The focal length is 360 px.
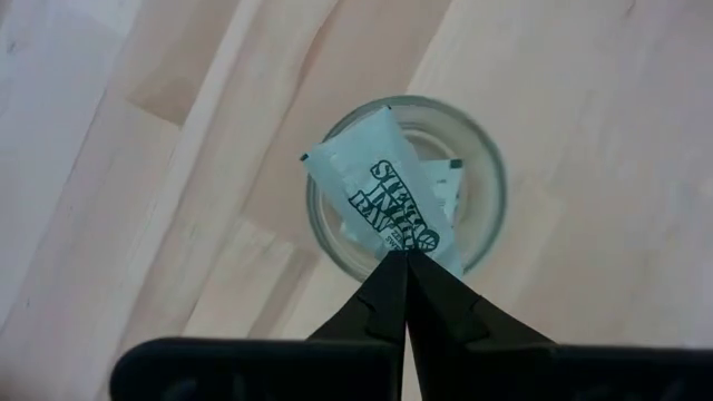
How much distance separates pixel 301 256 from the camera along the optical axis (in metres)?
0.179

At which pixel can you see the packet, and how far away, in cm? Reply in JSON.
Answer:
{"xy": [411, 241], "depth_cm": 10.7}

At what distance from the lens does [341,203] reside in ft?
0.346

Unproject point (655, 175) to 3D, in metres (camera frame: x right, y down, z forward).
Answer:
(0.138, -0.013, 0.167)

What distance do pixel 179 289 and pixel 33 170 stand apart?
99mm

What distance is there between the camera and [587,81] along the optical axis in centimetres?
16.7

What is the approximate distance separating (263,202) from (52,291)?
12.4 centimetres

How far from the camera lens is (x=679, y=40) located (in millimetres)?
163

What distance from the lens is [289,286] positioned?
0.180 meters

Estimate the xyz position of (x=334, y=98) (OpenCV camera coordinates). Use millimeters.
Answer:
(-12, -51, 175)

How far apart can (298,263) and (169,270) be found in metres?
0.067

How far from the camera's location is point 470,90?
17.0cm

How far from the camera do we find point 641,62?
16.5 cm

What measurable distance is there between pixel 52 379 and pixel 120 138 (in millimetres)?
134

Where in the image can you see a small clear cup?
(480, 191)

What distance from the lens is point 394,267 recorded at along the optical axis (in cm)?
8.9
